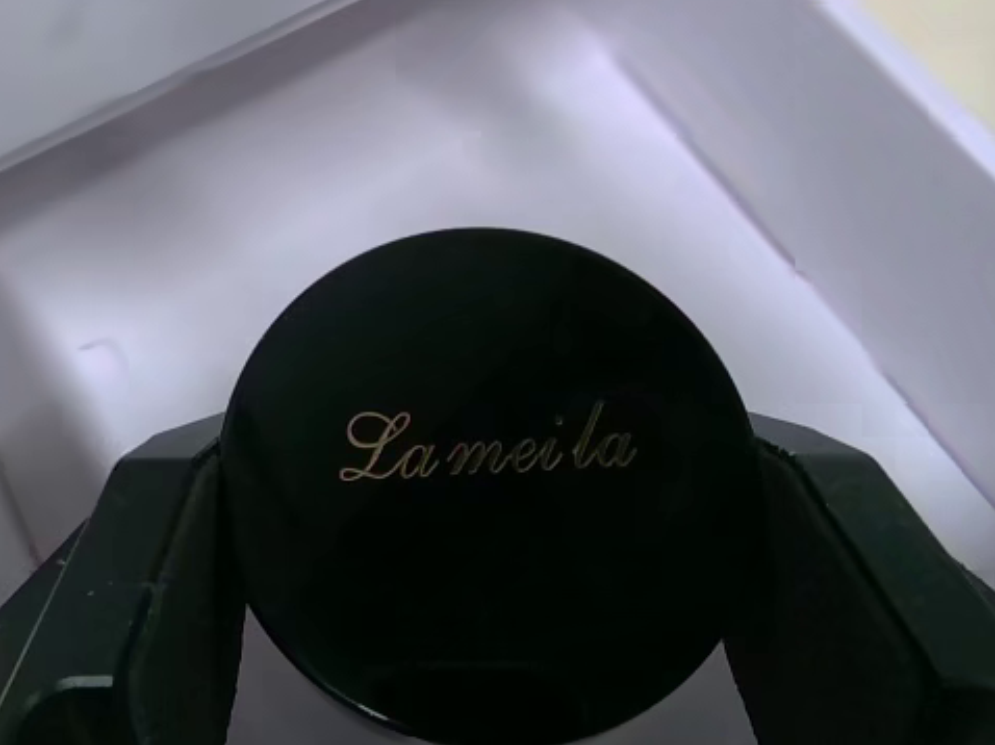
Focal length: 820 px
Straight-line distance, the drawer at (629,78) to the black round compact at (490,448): 12 cm.
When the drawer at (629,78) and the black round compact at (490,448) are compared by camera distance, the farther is the drawer.
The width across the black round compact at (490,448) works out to 5 cm.
